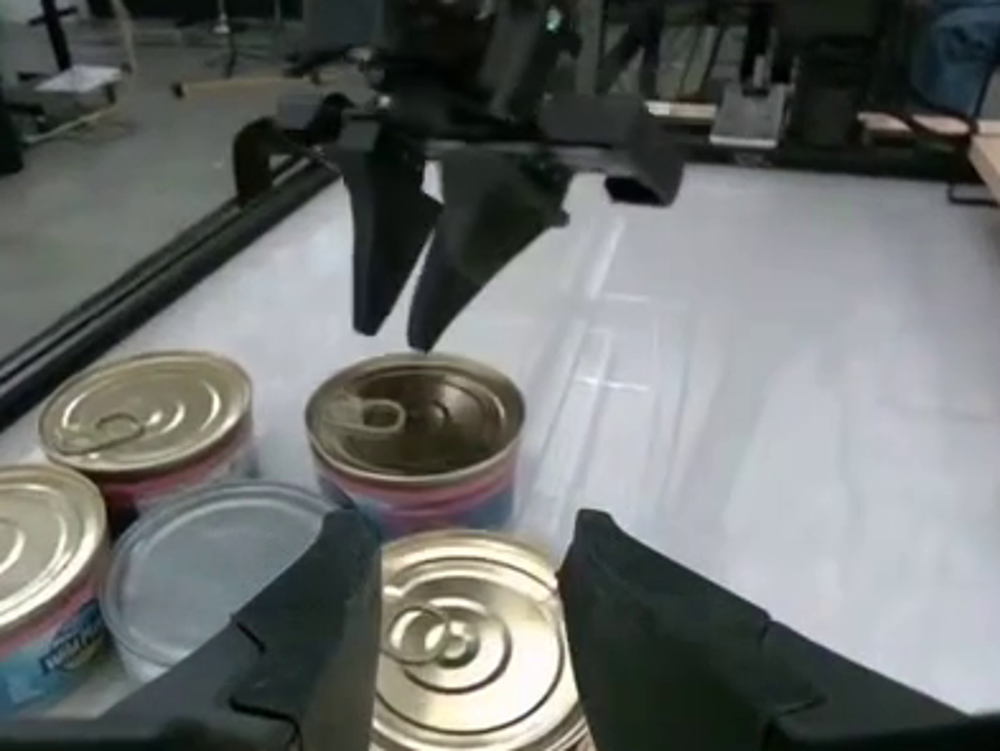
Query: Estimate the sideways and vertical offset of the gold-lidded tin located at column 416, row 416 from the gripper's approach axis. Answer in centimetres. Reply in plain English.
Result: In the tool frame, pointing the fingers straight at the gold-lidded tin located at column 416, row 416 calls for a shift of 0.2 cm to the left and 5.5 cm down.
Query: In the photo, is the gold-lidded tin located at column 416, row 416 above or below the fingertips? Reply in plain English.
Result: The gold-lidded tin located at column 416, row 416 appears above the fingertips in the photo.
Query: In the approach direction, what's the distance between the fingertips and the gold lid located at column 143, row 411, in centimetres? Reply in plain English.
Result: Along where the gripper points, the separation between its tips and the gold lid located at column 143, row 411 is 22.3 cm.
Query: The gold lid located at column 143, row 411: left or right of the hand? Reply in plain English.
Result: Horizontally, the gold lid located at column 143, row 411 is offset from the gripper to the left.
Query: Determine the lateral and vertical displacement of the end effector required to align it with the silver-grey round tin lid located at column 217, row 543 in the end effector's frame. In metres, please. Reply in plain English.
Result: The sideways and vertical offset from the gripper's axis to the silver-grey round tin lid located at column 217, row 543 is 0.071 m to the left and 0.083 m down.
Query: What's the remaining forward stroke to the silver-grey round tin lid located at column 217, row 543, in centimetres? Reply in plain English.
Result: Depth-wise, along the approach, the silver-grey round tin lid located at column 217, row 543 lies in front of the fingers by 15.6 cm.
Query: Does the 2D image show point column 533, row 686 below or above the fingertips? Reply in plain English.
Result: In the 2D image, point column 533, row 686 is below the fingertips.
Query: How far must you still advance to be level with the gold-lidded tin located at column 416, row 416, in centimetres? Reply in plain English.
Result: Along the gripper's pointing direction, the gold-lidded tin located at column 416, row 416 lies ahead of the fingertips by 20.6 cm.
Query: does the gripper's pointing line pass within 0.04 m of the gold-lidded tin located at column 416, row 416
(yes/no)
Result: no
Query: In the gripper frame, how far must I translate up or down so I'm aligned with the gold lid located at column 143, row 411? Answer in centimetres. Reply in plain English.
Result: For the arm to point straight at the gold lid located at column 143, row 411, its up/down shift in the gripper frame is 5.9 cm down.
